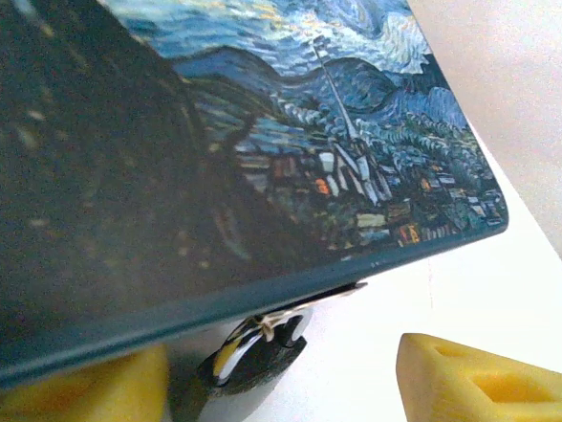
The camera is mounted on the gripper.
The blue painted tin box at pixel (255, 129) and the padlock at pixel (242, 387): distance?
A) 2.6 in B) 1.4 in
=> A) 2.6 in
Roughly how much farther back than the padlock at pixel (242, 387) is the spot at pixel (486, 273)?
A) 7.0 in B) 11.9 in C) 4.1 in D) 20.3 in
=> A) 7.0 in
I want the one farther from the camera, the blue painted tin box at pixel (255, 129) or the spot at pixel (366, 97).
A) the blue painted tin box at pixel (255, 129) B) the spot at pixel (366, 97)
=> B) the spot at pixel (366, 97)
